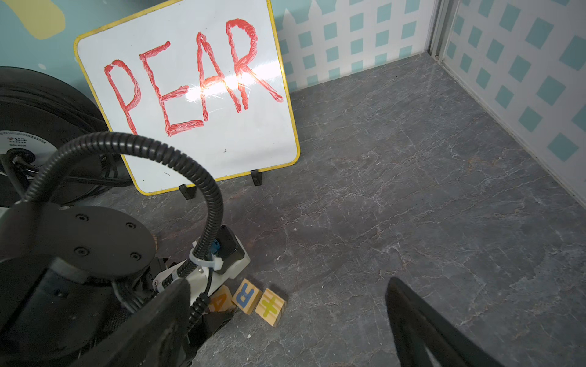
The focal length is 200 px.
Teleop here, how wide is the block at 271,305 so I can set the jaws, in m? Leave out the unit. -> 0.032
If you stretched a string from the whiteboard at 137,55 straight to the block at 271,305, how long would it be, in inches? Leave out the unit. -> 16.8
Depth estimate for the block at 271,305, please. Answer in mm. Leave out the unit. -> 263
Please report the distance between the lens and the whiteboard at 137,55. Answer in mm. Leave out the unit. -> 349
